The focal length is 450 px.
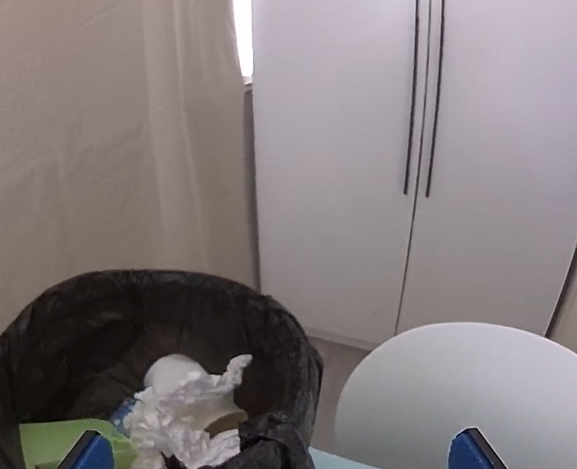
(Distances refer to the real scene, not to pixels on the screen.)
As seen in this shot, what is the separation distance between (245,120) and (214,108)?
0.205 m

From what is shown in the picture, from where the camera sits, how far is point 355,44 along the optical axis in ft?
3.739

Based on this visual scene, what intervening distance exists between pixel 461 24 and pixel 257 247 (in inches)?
40.11

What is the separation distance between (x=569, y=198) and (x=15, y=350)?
1268 millimetres

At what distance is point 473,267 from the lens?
1.280m

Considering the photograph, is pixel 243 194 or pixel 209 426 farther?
pixel 243 194

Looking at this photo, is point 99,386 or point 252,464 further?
point 99,386

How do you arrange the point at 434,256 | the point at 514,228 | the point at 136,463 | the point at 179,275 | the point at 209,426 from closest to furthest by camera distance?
the point at 136,463 < the point at 209,426 < the point at 179,275 < the point at 514,228 < the point at 434,256

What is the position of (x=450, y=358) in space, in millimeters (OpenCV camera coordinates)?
(184, 134, 475)

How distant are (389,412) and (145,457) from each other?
0.294m

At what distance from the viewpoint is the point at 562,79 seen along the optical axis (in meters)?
0.961

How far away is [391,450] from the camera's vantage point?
47.9 centimetres

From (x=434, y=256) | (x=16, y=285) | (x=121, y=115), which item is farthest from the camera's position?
(x=434, y=256)

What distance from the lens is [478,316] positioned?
1.337 m

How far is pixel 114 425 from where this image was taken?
1.138 feet

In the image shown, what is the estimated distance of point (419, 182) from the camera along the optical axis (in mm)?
1242

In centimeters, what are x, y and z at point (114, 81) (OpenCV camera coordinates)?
(-32.4, -30.3, 78.9)

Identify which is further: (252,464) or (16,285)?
(16,285)

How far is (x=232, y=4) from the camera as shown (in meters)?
1.129

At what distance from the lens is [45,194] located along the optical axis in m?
0.685

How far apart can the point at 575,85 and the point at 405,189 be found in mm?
578

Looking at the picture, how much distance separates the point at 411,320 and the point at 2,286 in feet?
3.992

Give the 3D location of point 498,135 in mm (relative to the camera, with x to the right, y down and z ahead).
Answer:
(551, -279, 1095)
